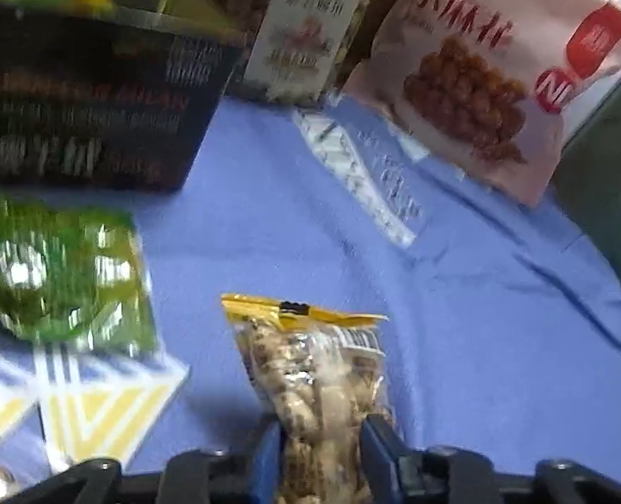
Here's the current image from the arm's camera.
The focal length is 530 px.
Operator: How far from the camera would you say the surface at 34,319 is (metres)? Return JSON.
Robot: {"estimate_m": 0.154}
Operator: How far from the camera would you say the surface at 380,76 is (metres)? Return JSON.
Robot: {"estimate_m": 0.465}
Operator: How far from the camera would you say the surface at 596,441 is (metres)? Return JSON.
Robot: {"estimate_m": 0.278}
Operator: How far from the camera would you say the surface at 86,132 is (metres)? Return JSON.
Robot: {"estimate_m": 0.198}
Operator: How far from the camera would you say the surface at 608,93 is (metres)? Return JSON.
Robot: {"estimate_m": 0.544}
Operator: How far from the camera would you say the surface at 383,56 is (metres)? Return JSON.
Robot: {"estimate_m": 0.455}
